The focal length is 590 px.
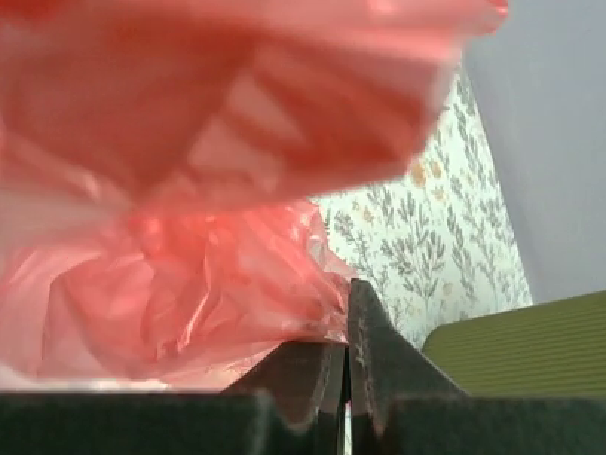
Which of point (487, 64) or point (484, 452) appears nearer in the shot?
point (484, 452)

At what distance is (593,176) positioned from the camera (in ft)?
2.146

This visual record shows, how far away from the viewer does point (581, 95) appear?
25.38 inches

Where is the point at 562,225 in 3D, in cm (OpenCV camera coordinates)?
(31.7, -0.3, 68.8)

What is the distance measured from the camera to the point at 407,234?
0.547 metres

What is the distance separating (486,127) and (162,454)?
740 millimetres

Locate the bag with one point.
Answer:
(162, 107)

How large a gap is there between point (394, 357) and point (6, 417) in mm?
67

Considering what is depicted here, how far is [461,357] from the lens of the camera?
0.482m

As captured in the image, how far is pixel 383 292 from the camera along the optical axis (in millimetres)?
503

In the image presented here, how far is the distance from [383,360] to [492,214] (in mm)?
623

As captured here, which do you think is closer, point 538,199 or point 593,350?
point 593,350

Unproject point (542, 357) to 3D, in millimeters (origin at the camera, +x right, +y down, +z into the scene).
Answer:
(178, 96, 419)

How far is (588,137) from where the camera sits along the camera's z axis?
0.648 metres

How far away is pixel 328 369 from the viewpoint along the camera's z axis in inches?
3.53

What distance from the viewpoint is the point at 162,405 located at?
3.5 cm

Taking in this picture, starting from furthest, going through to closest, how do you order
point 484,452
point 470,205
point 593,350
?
point 470,205 > point 593,350 > point 484,452

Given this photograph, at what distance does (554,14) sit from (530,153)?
16.4cm
